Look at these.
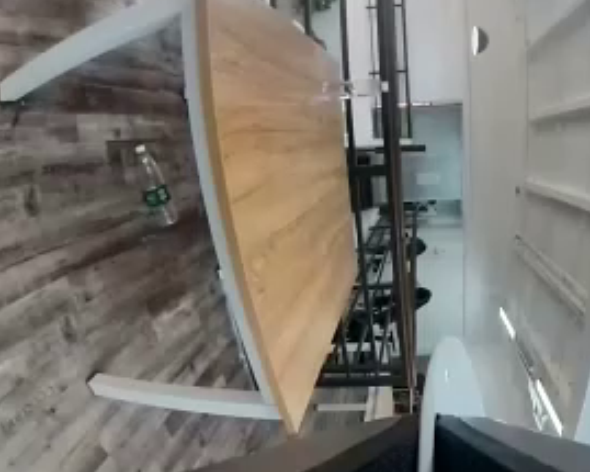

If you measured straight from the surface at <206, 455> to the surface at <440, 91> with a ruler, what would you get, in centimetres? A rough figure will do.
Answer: Straight line: 563 cm.
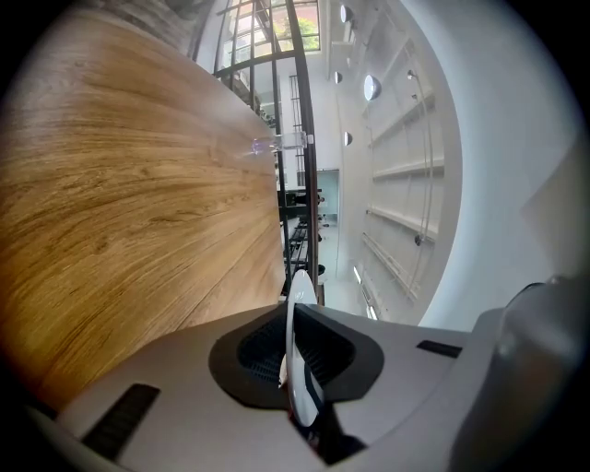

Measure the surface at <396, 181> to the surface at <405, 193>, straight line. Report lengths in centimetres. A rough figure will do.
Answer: About 54 cm.
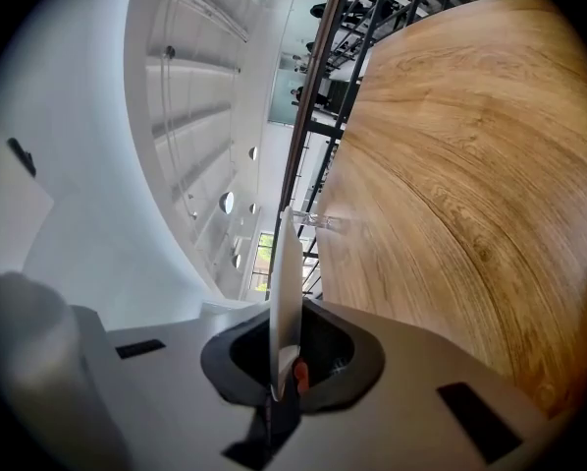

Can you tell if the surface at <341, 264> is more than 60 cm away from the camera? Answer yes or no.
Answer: no
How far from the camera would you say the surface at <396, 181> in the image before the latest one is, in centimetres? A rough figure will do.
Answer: The depth is 304 cm.
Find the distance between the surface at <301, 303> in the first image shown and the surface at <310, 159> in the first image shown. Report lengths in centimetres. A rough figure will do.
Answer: ~39 cm
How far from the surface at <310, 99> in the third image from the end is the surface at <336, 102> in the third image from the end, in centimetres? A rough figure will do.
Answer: Roughly 30 cm in a straight line.
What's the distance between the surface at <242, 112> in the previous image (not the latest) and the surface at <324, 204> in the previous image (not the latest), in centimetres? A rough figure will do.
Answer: That's roughly 519 cm.
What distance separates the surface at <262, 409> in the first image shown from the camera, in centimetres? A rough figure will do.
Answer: Close to 73 cm.
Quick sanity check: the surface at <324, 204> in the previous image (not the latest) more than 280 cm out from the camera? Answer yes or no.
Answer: yes
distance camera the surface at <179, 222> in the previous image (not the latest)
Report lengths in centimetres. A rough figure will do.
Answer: 19 cm or so.
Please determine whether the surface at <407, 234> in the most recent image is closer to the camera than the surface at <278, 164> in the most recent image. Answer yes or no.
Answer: yes
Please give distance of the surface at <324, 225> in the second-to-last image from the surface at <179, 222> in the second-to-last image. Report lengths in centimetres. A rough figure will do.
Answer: Somewhere around 519 cm.
